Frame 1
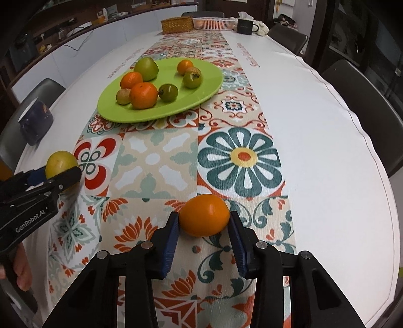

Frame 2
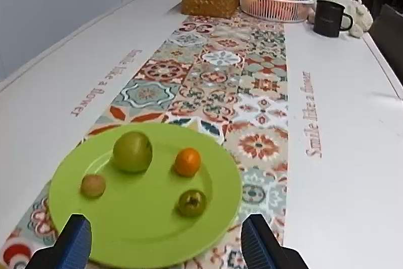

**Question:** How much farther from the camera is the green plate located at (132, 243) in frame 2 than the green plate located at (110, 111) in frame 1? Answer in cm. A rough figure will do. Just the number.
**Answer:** 10

